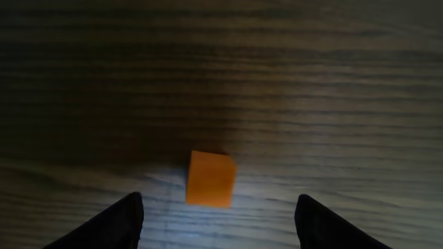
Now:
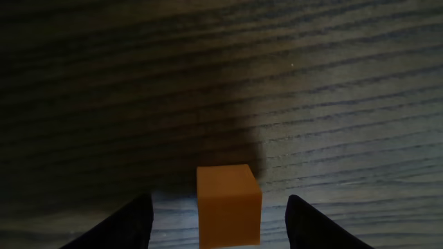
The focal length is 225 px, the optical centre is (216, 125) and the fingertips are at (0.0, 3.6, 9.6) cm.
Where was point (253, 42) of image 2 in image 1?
[246, 71]
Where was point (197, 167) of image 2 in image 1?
[191, 150]
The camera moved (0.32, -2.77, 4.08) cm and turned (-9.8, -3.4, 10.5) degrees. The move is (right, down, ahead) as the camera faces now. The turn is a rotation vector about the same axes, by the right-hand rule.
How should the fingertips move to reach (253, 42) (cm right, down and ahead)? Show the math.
Same point in image 1: (246, 71)
Lens distortion: small
Corrected for the turn = (246, 71) rotated by (9.8, 3.4, -10.5) degrees = (247, 21)
Disparity in y = 21 - 42 = -21 px
Pixels from centre = 21 - 125 = -104 px
Depth = (focal length * move down - pixels from centre * move ahead) / disparity = (225 * (-2.77) - (-104) * 4.08) / (-21) = (-623.25 - (-424.32)) / (-21) = -198.93 / (-21) = 9.5 cm
Right of the camera = (x - centre x) * depth / focal length = (253 - 216) * 9.5 / 225 = 1.6 cm
Down from the camera = (y - centre y) * depth / focal length = (42 - 125) * 9.5 / 225 = -3.5 cm
From the fingertips = (right, down, depth) - fingertips = (1.6, -3.5, 9.5) - (0.0, 3.6, 9.6) = (1.6, -7.1, -0.1) cm
Between the fingers? no
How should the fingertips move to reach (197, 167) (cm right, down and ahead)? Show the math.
Same point in image 1: (191, 150)
Lens distortion: small
Corrected for the turn = (191, 150) rotated by (9.8, 3.4, -10.5) degrees = (206, 114)
Disparity in y = 114 - 167 = -53 px
Pixels from centre = 114 - 125 = -11 px
Depth = (focal length * move down - pixels from centre * move ahead) / disparity = (225 * (-2.77) - (-11) * 4.08) / (-53) = (-623.25 - (-44.88)) / (-53) = -578.37 / (-53) = 10.9 cm
Right of the camera = (x - centre x) * depth / focal length = (197 - 216) * 10.9 / 225 = -0.9 cm
Down from the camera = (y - centre y) * depth / focal length = (167 - 125) * 10.9 / 225 = 2.0 cm
From the fingertips = (right, down, depth) - fingertips = (-0.9, 2.0, 10.9) - (0.0, 3.6, 9.6) = (-0.9, -1.6, 1.3) cm
Between the fingers? no
